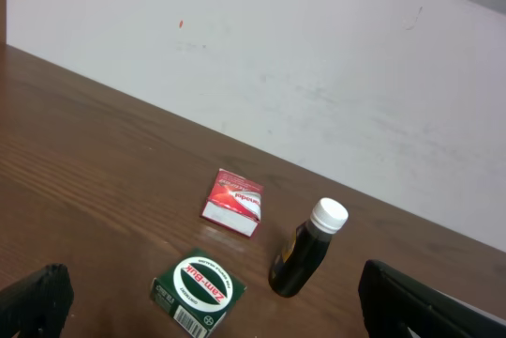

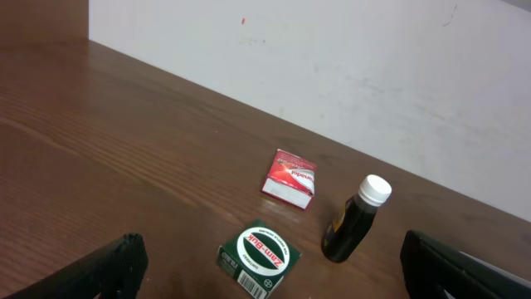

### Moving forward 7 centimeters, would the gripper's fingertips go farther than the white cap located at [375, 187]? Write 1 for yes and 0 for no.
0

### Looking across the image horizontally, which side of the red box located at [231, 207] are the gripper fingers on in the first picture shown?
left

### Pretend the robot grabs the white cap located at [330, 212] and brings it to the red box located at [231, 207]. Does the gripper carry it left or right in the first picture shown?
left

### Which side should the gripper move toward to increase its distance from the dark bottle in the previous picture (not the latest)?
left

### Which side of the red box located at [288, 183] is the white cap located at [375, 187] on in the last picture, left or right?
right

